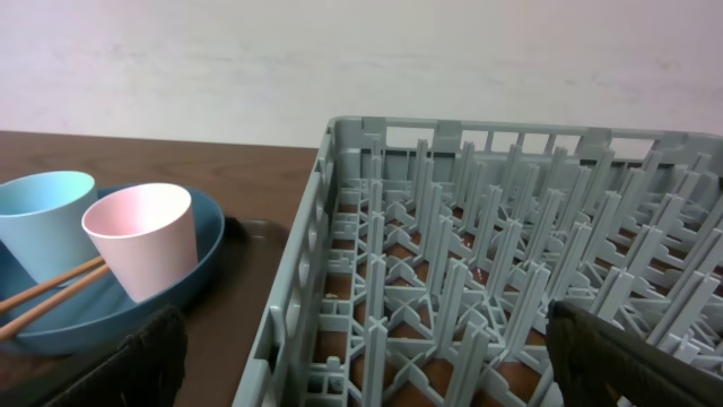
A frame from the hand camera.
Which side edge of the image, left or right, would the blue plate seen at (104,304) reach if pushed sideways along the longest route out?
Right
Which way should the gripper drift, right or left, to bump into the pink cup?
Left
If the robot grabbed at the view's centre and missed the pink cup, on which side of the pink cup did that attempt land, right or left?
Right
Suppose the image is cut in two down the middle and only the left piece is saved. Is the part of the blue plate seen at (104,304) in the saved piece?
Yes
